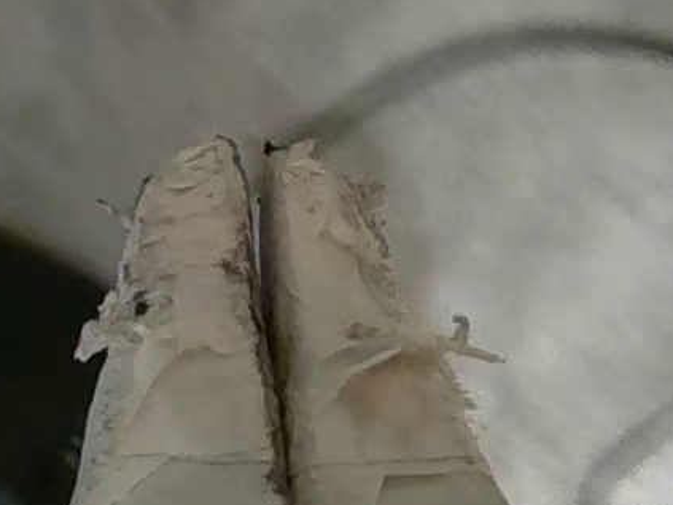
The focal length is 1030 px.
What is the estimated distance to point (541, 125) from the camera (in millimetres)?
510

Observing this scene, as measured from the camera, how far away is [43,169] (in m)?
0.51

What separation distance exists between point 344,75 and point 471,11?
64 mm

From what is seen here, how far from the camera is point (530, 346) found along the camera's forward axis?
0.60 meters

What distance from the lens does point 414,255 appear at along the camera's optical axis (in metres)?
0.56

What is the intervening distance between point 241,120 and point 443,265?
0.14m

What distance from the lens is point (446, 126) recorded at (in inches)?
20.01

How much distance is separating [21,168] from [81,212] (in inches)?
1.57

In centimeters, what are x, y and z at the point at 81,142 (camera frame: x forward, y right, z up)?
(50.5, -13.0, 5.5)

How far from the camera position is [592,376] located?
0.62 meters

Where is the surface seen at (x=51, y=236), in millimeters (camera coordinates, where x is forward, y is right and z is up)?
(539, -156, 8)

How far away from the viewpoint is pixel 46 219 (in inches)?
20.92

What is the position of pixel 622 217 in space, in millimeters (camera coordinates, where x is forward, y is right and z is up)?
(546, 139, 18)

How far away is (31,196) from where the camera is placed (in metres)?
0.52

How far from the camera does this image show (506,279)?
56.8 cm

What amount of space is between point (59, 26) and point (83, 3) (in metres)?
0.02
